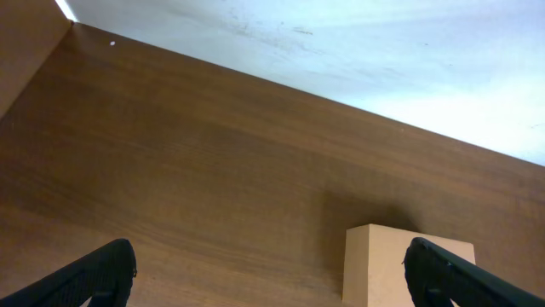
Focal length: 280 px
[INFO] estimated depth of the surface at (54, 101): 22.8 in.
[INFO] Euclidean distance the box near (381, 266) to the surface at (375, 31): 15.8 in.
